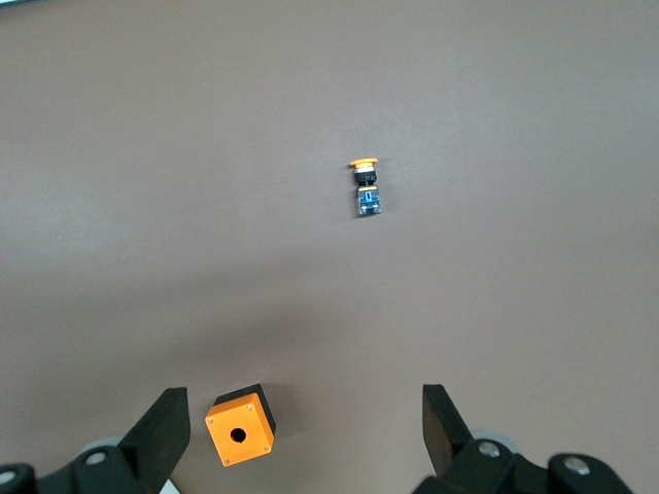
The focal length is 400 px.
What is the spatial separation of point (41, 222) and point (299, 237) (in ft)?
1.24

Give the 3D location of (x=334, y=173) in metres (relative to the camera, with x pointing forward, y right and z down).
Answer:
(0.572, 0.003, -0.108)

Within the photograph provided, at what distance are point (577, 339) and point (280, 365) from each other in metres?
0.45

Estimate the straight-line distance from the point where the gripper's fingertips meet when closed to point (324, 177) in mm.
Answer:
439

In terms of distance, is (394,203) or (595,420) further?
(595,420)

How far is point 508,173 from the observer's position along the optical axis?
0.57 m

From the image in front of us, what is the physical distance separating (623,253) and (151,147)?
27.84 inches

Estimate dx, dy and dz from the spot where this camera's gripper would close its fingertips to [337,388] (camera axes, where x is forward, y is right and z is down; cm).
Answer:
(44.4, 1.9, 15.4)

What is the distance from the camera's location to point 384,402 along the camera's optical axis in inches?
24.04

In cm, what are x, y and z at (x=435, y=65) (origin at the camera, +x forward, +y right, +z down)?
(55.5, 14.4, -25.7)

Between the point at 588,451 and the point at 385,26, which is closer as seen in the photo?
the point at 385,26

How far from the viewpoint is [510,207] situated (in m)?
0.58

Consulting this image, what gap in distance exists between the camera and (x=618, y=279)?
0.59 meters

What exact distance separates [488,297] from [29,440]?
73.6 cm

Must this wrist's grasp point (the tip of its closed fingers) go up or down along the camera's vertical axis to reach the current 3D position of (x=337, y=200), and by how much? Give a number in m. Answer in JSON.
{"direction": "up", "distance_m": 0.130}

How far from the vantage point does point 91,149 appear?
56.5 cm

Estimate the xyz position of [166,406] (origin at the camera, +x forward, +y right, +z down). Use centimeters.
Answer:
(13.7, -5.7, 5.4)

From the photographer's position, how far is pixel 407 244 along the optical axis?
22.98 inches

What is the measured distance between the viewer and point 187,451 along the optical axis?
61.6 centimetres

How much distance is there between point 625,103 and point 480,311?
361 mm

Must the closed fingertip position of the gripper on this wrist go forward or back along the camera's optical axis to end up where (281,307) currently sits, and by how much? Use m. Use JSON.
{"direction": "forward", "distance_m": 0.429}

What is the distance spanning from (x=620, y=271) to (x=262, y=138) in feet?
1.85

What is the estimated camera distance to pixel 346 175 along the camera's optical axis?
572 mm

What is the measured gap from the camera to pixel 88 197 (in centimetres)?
57.2
